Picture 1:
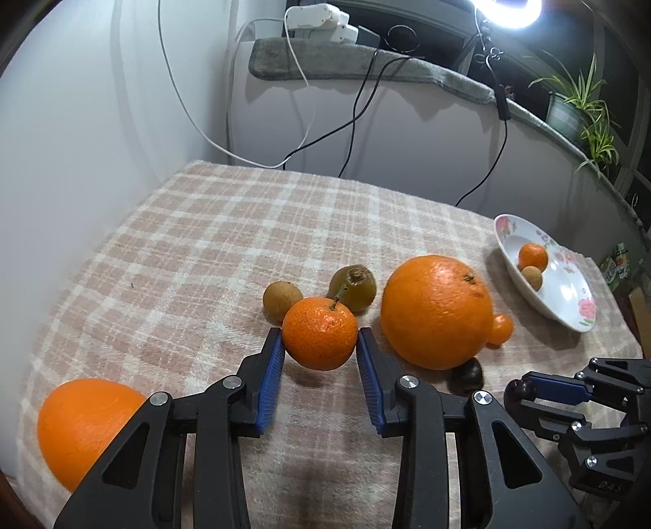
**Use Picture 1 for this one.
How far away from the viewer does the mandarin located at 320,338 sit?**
10.6 cm

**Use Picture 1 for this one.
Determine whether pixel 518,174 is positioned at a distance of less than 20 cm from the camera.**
no

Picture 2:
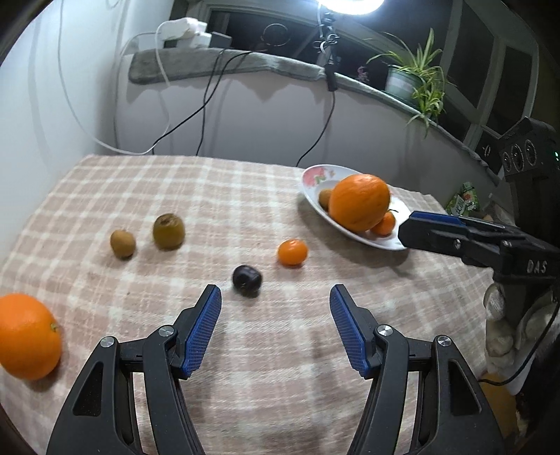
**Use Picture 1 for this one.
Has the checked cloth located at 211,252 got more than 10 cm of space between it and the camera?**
yes

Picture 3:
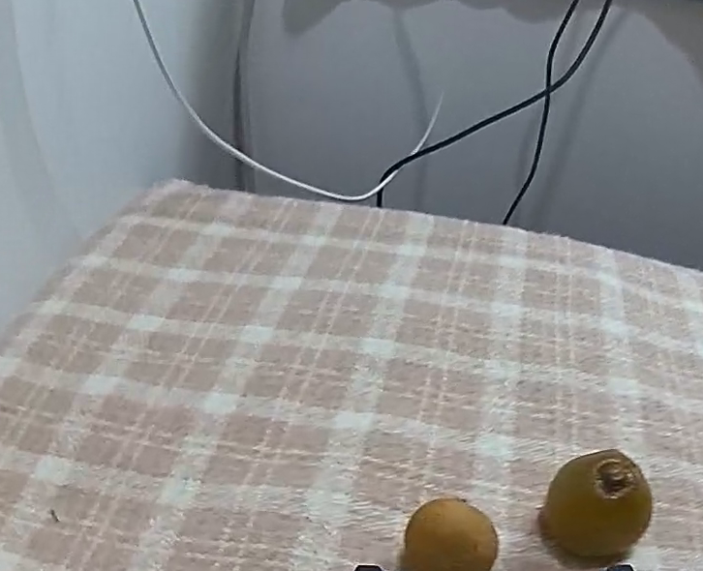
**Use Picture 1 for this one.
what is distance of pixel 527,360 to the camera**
14.9 cm

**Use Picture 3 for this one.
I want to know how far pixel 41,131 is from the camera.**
25.5 cm

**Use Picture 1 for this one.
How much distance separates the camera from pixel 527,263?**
20.9 cm

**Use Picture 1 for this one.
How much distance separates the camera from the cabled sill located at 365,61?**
29.6 cm

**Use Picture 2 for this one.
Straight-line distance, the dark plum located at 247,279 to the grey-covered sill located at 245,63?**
42.6 cm

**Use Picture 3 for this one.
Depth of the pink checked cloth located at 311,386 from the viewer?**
21.2 cm

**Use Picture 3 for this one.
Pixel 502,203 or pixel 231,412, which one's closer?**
pixel 231,412

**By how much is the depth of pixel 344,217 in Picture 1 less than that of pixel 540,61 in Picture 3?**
17.0 cm

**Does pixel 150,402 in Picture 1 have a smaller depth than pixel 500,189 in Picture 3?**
yes

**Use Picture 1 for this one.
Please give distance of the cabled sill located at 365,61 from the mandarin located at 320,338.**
42.0 cm

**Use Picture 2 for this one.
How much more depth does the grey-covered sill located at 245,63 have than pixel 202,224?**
11.9 cm

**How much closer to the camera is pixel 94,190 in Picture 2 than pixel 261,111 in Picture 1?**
17.1 cm

